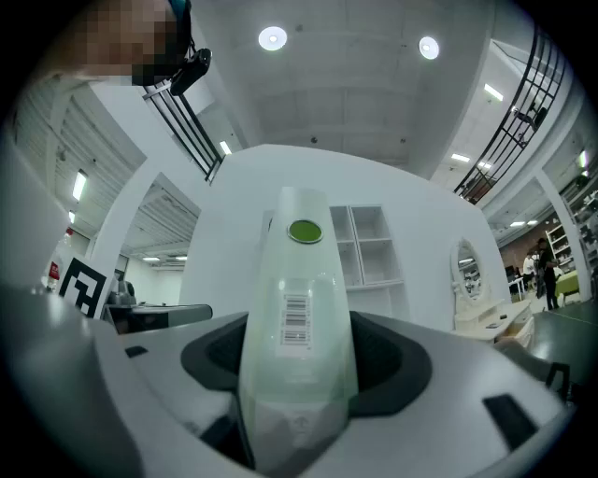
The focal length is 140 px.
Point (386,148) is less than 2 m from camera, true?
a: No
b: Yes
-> a: No
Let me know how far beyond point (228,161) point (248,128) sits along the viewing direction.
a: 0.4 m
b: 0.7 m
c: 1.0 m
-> c: 1.0 m
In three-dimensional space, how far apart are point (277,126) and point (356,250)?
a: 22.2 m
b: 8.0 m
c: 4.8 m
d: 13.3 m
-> c: 4.8 m
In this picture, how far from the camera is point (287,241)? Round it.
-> 0.1 m
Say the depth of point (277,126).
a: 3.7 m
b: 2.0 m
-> a: 3.7 m
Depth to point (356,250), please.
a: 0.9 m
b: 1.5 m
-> a: 0.9 m
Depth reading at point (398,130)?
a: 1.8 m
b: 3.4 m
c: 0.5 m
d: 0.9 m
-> b: 3.4 m
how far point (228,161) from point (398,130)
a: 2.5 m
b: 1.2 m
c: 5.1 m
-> c: 5.1 m
